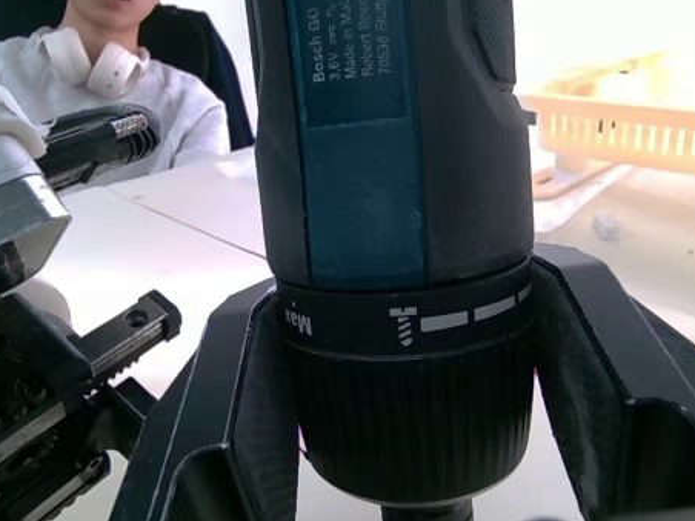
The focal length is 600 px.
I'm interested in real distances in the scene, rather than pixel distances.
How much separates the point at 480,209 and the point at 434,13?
0.077ft

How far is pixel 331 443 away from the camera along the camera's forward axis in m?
0.09

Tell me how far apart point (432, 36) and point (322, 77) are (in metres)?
0.01

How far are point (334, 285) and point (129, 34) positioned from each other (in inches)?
42.70

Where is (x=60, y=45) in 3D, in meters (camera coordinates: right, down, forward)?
(-0.463, -0.347, 0.954)

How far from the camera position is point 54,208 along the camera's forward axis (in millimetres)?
86

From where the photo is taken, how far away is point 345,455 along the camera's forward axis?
0.283ft

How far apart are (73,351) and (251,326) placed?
0.06 metres

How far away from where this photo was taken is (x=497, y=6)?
70 mm

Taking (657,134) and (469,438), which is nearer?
(469,438)

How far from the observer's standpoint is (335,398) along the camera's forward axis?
8.2cm

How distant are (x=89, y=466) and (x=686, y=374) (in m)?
0.13

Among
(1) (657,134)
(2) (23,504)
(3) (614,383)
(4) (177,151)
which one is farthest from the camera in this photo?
(4) (177,151)

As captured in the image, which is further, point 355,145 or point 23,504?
point 23,504

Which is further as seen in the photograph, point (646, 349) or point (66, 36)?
point (66, 36)

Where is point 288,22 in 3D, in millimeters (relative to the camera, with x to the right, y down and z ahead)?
(-7, -28, 70)

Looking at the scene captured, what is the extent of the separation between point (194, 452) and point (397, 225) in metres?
0.03

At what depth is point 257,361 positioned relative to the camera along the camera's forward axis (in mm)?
77

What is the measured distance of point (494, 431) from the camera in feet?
0.27

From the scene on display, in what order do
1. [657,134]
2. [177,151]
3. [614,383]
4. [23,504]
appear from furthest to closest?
[177,151] → [657,134] → [23,504] → [614,383]

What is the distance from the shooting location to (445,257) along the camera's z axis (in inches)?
2.85

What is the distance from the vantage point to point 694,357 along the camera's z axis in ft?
0.21

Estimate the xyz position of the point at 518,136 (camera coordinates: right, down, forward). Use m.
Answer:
(0.021, -0.015, 0.074)
